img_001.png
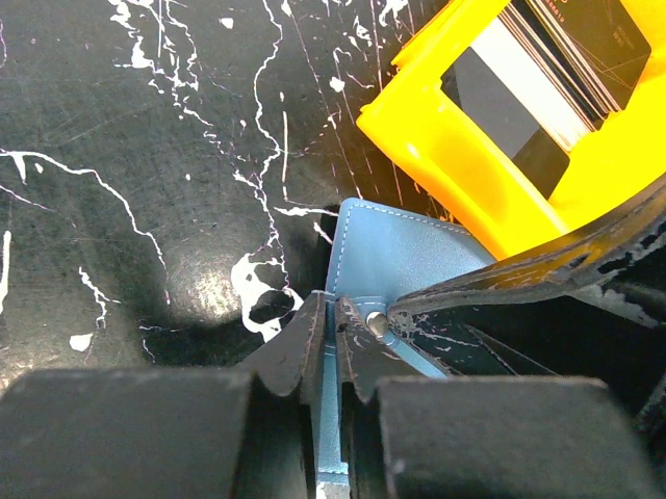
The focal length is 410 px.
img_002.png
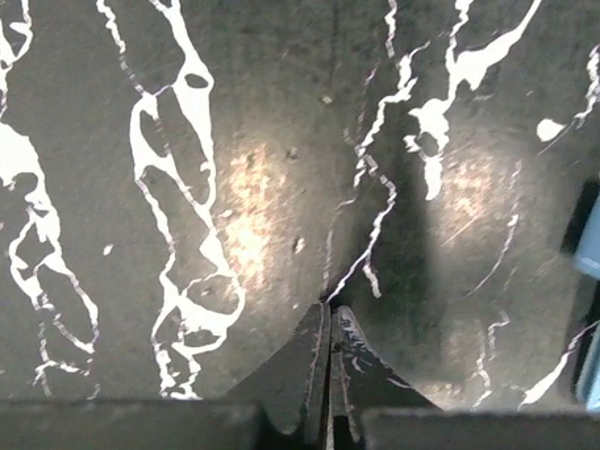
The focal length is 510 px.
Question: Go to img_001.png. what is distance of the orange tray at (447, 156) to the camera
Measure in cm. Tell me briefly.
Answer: Depth: 14.7 cm.

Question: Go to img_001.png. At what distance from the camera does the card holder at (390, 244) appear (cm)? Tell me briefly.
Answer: 16.3 cm from the camera.

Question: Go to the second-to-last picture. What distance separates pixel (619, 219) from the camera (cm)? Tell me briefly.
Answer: Depth: 8.7 cm.

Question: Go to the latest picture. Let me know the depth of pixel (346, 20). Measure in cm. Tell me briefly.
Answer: Its depth is about 13.8 cm.

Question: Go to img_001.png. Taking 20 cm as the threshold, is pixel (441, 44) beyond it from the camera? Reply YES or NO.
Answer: NO

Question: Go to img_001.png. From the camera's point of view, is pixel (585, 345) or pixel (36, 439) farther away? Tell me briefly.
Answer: Pixel (585, 345) is the more distant one.

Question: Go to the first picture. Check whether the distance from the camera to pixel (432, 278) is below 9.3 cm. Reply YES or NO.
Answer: NO

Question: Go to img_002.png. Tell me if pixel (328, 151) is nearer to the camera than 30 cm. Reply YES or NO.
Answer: YES

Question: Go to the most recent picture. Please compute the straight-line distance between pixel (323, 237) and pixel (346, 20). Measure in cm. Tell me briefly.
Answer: Estimated: 5.9 cm.

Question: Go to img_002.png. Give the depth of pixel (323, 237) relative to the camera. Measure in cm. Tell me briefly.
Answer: Pixel (323, 237) sits about 14.8 cm away.

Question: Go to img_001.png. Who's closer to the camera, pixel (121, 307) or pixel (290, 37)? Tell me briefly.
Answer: Pixel (121, 307) is closer.

